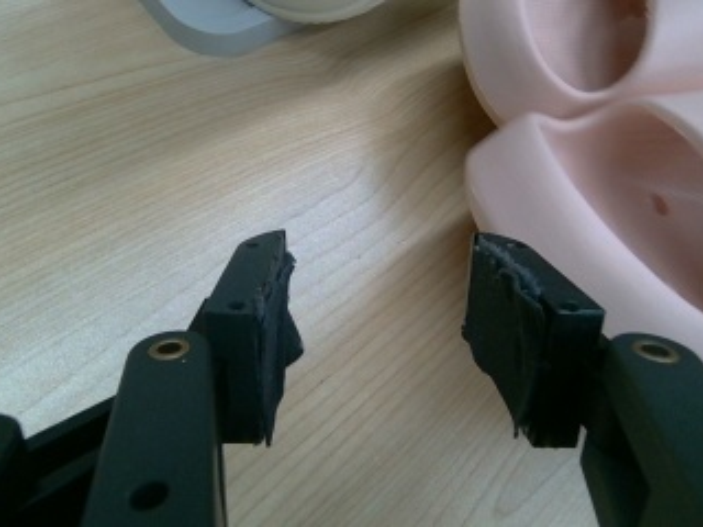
distance from camera to the surface at column 627, row 321?
[1] 256 mm
[2] 120 mm
=> [2]
the camera and the surface at column 192, row 121 less than 100 mm apart?
[1] Yes
[2] No
=> [2]
Does the camera see the surface at column 38, row 492 from a shorter distance than the surface at column 286, row 227?
[1] No
[2] Yes
=> [2]
Guess how far the surface at column 442, row 301 is from the lens.
[1] 376 mm
[2] 189 mm
[3] 1486 mm
[4] 747 mm
=> [2]
